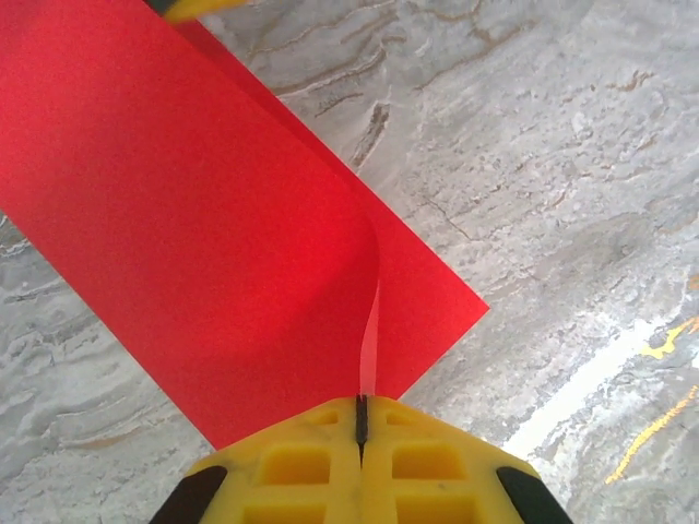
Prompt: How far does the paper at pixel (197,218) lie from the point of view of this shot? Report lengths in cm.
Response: Approximately 14.4 cm.

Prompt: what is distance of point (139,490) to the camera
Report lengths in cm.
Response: Point (139,490) sits about 13.9 cm away.

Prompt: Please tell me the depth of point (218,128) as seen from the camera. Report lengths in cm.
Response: I'd say 14.8 cm.

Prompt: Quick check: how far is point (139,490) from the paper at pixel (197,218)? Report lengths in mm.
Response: It comes to 91 mm.

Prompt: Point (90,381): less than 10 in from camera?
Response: Yes.

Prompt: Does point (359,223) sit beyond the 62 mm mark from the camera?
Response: Yes.

